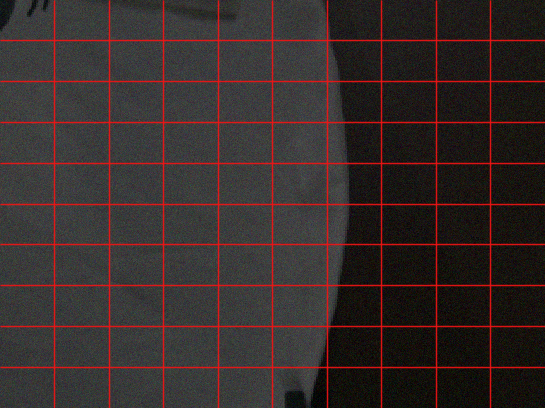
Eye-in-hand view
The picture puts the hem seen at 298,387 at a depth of 19.5 centimetres.
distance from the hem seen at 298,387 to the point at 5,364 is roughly 17.7 centimetres
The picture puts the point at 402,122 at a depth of 20.4 centimetres.
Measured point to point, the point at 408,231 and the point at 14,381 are 24.5 centimetres apart.
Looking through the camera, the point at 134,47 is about 22.4 centimetres away.
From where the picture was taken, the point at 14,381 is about 23.3 centimetres away.
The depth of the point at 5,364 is 23.4 centimetres.
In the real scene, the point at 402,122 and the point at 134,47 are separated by 15.5 centimetres, point to point.
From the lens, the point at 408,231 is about 20.3 centimetres away.
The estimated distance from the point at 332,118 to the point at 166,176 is 9.7 centimetres.
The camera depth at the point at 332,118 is 20.6 centimetres.
